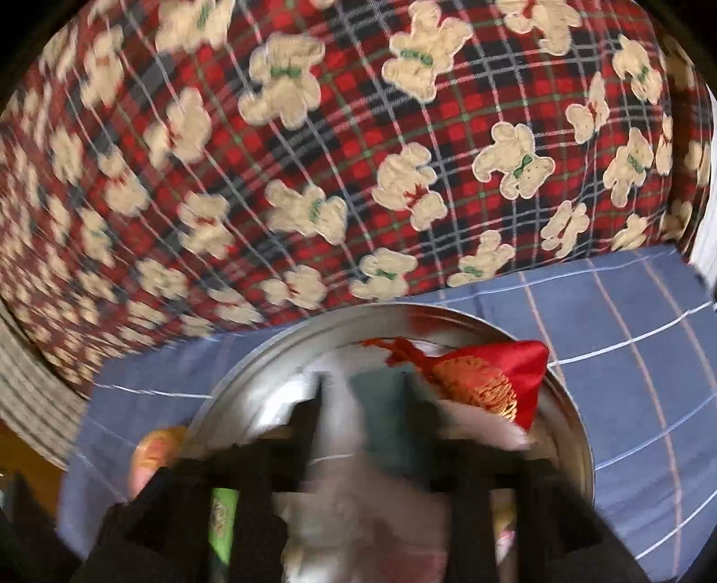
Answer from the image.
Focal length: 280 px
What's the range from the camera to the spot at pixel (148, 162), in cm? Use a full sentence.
The range from the camera to the spot at pixel (148, 162) is 16.3 centimeters.
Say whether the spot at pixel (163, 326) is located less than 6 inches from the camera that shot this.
No
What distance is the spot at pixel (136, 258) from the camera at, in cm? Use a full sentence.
From the viewpoint of this photo, the spot at pixel (136, 258) is 23.9 centimeters away.
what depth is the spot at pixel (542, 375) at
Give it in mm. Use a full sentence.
The depth of the spot at pixel (542, 375) is 121 millimeters.
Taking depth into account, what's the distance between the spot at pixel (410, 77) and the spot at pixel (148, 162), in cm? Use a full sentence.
From the spot at pixel (410, 77) to the spot at pixel (148, 162) it is 22.8 centimeters.
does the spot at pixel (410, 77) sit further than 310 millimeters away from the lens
No
